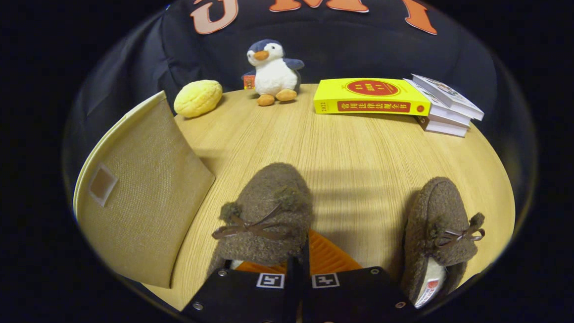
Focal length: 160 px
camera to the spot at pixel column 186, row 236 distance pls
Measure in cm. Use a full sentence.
The distance between the lens and the spot at pixel column 186, row 236 is 18.2 cm.
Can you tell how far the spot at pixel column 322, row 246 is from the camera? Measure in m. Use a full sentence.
The spot at pixel column 322, row 246 sits 0.109 m from the camera.
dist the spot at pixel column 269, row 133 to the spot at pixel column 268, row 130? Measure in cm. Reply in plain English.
Straight-line distance, the spot at pixel column 269, row 133 to the spot at pixel column 268, row 130: 1.3 cm.
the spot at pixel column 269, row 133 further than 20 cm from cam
yes
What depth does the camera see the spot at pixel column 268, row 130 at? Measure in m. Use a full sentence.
Seen from the camera, the spot at pixel column 268, row 130 lies at a depth of 0.342 m.
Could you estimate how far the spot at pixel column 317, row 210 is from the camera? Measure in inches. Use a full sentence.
From the viewpoint of this photo, the spot at pixel column 317, row 210 is 7.7 in away.
